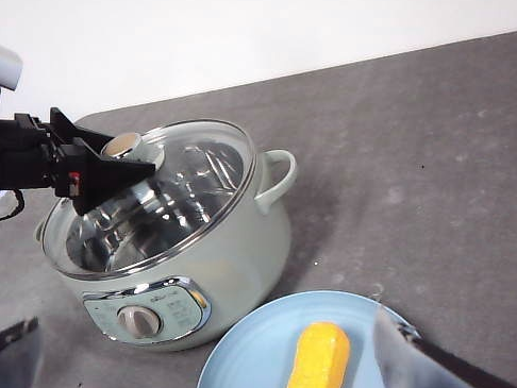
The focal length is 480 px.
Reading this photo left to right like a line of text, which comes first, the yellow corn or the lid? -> the lid
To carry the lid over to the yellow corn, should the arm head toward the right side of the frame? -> yes
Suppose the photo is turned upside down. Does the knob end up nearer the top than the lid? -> yes
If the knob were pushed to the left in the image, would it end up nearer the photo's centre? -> no
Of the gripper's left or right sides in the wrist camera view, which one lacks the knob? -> right
